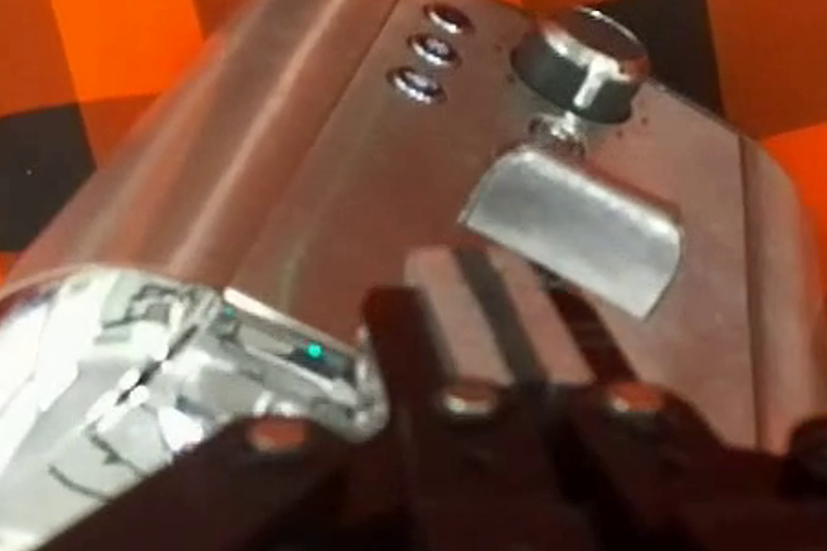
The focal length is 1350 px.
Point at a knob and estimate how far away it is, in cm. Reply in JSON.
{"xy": [577, 59], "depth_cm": 27.5}
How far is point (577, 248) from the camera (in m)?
0.194
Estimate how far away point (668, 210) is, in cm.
19.3
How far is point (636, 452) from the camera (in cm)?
12.2
